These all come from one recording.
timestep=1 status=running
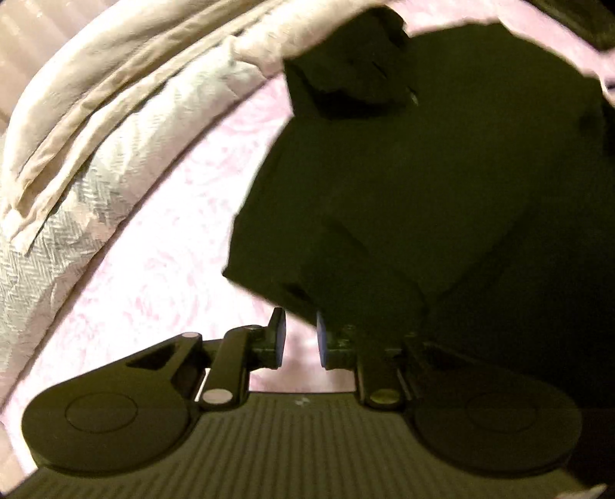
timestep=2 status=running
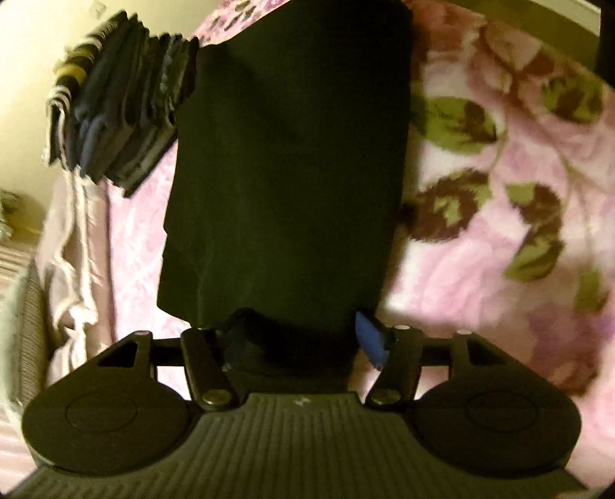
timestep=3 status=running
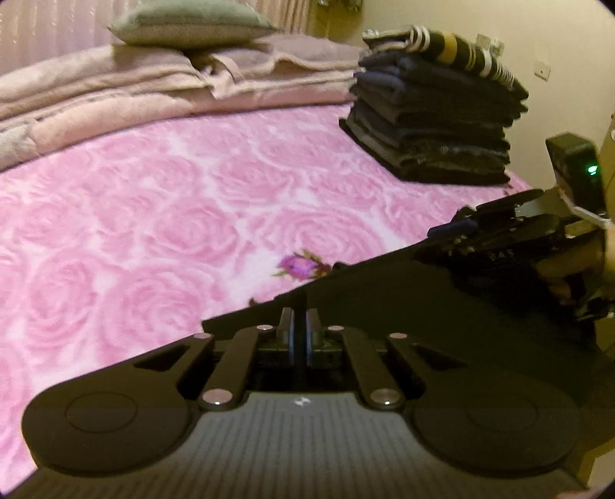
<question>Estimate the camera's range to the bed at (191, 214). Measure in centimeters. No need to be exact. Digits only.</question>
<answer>31</answer>
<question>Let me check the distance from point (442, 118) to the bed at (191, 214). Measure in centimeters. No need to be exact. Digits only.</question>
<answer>44</answer>
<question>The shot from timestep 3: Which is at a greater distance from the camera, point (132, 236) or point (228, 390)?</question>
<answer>point (132, 236)</answer>
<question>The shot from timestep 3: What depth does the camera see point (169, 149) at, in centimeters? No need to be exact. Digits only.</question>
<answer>43</answer>
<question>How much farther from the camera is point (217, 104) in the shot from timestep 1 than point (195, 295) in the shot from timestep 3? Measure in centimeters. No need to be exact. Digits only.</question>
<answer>8</answer>
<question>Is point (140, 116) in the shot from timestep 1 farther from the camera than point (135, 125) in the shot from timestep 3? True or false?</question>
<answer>False.</answer>
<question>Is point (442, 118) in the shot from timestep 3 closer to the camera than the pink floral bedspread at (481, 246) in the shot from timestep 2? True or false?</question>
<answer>False.</answer>
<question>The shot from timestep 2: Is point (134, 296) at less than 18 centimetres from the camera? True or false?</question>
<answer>False.</answer>
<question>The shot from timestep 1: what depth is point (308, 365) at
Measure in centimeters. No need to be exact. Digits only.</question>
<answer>21</answer>
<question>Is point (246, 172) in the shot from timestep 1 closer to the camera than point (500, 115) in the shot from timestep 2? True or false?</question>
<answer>False.</answer>
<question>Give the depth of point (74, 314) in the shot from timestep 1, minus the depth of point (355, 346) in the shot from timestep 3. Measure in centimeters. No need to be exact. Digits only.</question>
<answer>21</answer>
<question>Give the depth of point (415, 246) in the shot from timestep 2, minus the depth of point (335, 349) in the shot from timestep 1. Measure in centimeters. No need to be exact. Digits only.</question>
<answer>8</answer>
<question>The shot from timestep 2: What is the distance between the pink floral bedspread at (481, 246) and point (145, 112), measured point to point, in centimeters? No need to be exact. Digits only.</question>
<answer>52</answer>
